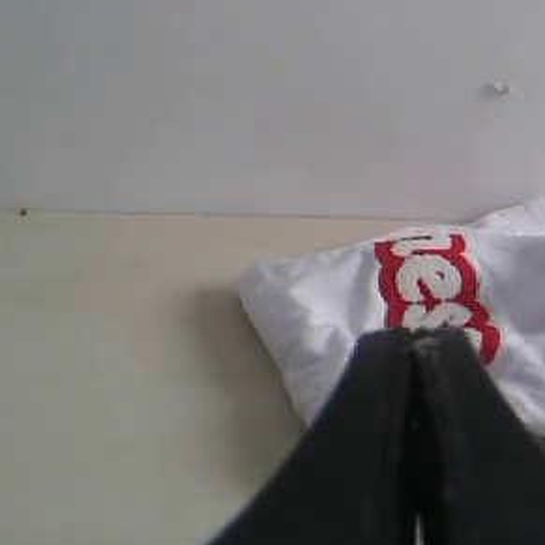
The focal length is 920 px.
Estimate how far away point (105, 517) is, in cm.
49.4
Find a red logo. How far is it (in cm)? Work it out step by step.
Location: (427, 272)
Edges: (387, 311), (478, 294)
Size in pixels = sqrt((478 - 387)**2 + (311 - 294)**2) = 93 px
True size ~ 6.4 cm
Distance = focal length * true size / size in pixels = 920 * 6.4 / 93 = 63.3 cm
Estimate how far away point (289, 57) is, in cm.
71.1
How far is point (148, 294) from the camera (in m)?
0.675
